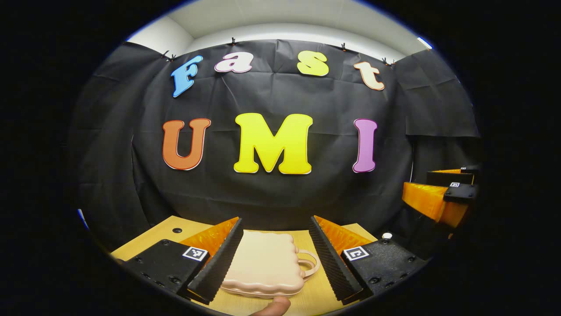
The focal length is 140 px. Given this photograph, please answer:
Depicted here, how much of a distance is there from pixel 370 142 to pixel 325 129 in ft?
0.828

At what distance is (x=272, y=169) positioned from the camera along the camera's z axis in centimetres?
58.0

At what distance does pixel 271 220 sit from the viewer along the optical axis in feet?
1.925

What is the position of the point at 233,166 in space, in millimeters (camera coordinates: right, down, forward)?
(-199, 34, 576)

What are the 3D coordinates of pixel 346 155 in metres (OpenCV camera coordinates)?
(0.306, -0.023, 0.586)

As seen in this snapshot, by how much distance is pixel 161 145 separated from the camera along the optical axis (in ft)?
1.744

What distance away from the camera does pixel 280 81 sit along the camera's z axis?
574 millimetres

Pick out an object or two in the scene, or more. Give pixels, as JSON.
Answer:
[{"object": "wooden table", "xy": [149, 237]}]

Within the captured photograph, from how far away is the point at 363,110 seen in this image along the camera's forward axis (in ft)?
1.924

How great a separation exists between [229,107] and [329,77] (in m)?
0.544

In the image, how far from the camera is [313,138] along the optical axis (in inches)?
23.02

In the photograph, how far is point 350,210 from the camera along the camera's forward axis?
0.612m

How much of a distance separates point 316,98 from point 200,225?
91.3 cm

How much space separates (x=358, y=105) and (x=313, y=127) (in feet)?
1.015

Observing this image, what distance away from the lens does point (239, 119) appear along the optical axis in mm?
571
